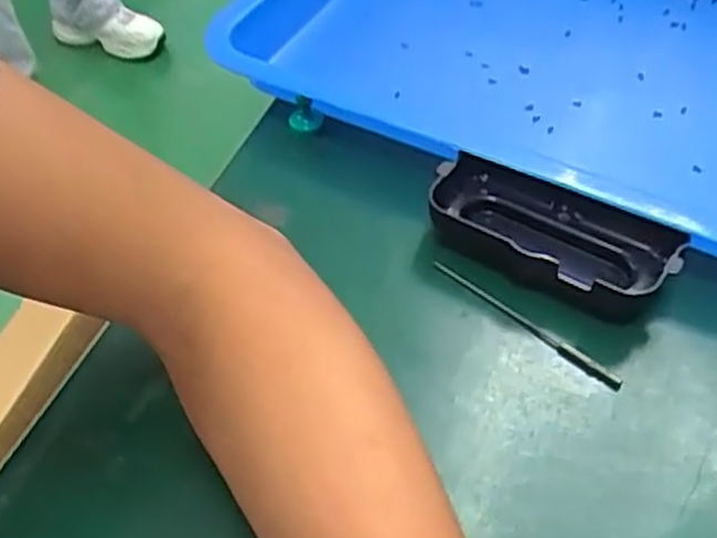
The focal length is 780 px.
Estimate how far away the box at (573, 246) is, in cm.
35.7
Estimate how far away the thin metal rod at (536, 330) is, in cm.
34.7
